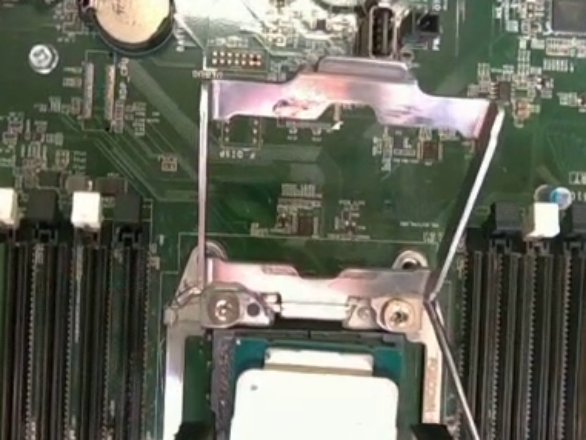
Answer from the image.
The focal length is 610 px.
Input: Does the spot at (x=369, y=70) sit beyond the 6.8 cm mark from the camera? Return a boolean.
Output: True
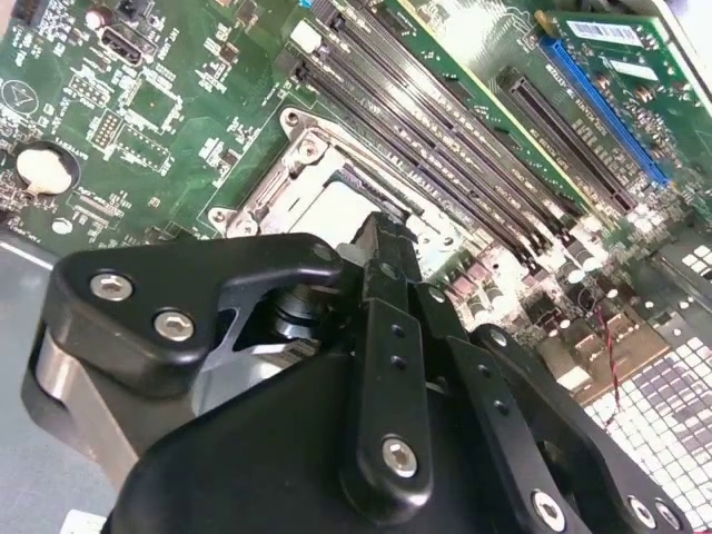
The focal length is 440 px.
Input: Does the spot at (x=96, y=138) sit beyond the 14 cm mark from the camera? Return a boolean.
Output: True
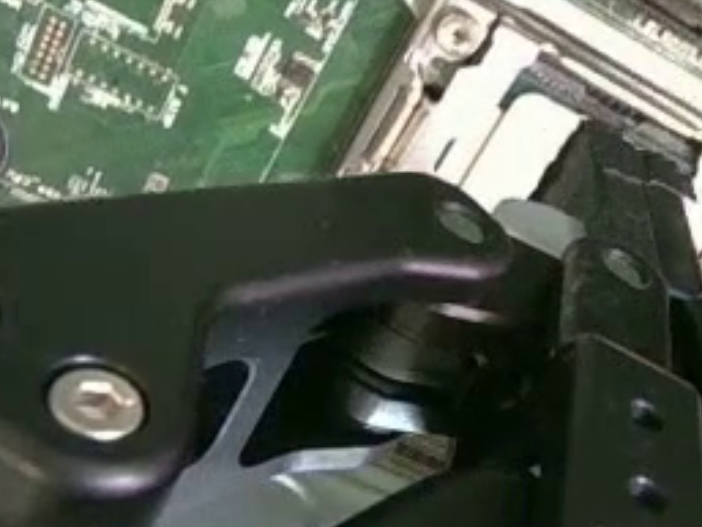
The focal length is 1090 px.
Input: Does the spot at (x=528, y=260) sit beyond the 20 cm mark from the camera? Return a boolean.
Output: False
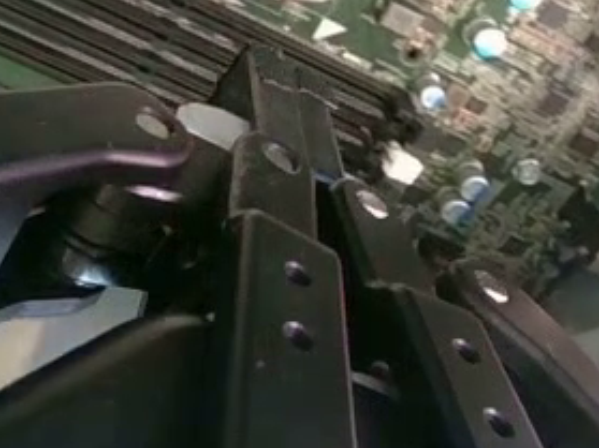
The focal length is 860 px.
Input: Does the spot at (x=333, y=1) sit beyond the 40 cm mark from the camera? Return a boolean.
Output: False
